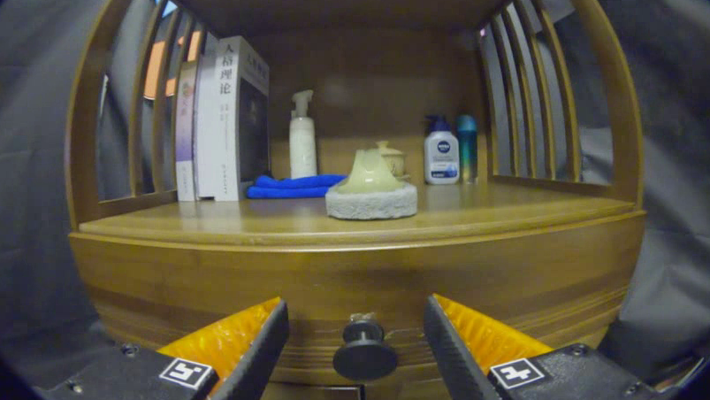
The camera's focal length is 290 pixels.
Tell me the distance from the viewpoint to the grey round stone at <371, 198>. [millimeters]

197

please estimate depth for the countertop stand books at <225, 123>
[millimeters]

327

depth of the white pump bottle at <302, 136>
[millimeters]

445

